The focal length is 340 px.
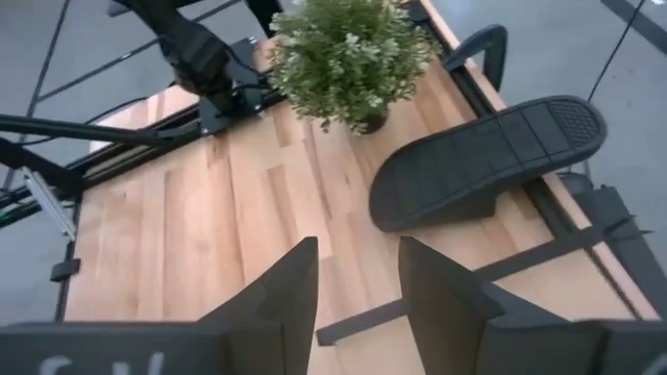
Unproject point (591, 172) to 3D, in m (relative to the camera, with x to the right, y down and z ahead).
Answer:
(0.943, -0.061, 1.201)

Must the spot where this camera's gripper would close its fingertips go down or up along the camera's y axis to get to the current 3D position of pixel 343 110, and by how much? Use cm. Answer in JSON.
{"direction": "up", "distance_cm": 10.9}

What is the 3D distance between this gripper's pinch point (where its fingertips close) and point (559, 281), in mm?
207

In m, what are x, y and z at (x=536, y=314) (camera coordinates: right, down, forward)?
(0.037, 0.023, 0.060)

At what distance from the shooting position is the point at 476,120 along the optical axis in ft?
1.336

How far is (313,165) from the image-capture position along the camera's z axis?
53.5 centimetres

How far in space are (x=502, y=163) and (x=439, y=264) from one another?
33.4 cm

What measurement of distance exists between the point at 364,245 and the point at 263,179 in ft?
0.677

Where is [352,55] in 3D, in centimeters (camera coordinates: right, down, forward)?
(2.4, -14.3, 36.0)

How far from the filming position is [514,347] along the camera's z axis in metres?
0.051

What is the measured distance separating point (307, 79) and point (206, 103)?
32.7 centimetres

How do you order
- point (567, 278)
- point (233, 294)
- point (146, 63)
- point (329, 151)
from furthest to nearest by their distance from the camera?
point (146, 63), point (329, 151), point (233, 294), point (567, 278)

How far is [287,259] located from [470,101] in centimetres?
48.3

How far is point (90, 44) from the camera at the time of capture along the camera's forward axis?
3.012 meters

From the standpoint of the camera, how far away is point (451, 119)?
0.494 meters

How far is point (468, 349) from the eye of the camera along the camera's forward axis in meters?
0.064

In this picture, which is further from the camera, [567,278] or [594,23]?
[594,23]

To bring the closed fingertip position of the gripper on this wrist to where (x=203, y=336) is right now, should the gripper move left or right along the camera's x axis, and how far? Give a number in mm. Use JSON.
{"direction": "left", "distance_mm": 23}

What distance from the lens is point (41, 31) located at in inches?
134.70

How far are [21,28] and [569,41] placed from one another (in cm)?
499.1

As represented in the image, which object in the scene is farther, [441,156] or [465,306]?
[441,156]

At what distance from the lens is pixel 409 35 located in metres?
0.389

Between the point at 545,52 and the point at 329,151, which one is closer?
the point at 329,151

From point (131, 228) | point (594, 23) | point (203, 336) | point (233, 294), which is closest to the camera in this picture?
point (203, 336)

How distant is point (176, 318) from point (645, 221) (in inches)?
54.54

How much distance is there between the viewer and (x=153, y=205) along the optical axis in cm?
60.5

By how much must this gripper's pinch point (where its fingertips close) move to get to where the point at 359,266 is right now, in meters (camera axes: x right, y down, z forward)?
(0.027, 0.082, 0.329)
